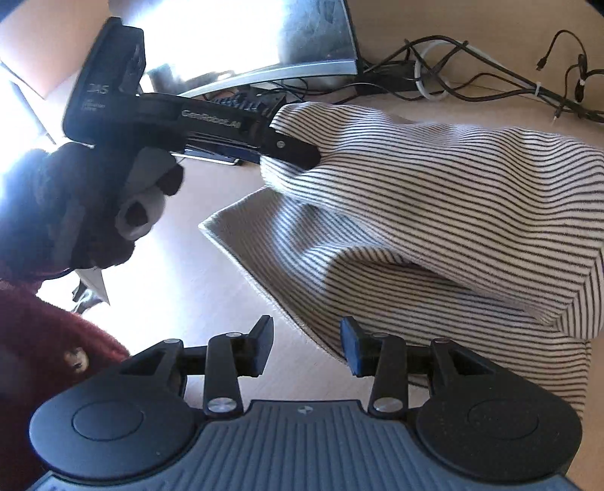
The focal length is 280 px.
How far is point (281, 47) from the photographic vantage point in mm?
260

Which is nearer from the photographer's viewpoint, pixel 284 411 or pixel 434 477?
pixel 434 477

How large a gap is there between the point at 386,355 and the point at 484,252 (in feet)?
0.222

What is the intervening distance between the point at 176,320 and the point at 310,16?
31.2 centimetres

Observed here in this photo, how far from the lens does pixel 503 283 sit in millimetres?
99

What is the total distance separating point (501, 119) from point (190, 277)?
0.384 metres

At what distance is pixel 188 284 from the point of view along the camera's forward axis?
23.2cm

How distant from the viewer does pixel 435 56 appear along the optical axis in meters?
0.276

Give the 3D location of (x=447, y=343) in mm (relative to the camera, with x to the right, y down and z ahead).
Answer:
(47, 30, 81)

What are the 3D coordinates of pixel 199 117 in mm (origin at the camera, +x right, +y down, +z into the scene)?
(-55, -71, 126)

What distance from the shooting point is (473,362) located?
0.225ft

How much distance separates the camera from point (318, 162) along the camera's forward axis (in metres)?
0.166

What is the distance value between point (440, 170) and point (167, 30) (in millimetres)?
551

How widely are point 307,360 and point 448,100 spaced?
0.361 m

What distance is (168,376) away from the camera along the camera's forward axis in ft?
0.209

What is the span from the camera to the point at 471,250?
0.355 feet

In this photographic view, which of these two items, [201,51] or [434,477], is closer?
[434,477]

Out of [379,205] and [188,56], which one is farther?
[188,56]

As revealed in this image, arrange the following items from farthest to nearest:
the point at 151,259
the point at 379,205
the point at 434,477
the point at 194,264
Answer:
the point at 151,259 > the point at 194,264 > the point at 379,205 > the point at 434,477

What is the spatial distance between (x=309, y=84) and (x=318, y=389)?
47.9 centimetres

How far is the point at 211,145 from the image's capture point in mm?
144

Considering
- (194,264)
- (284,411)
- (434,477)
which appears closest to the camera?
(434,477)

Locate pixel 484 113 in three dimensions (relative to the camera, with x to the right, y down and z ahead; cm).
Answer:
(22.3, -17.4, 26.2)
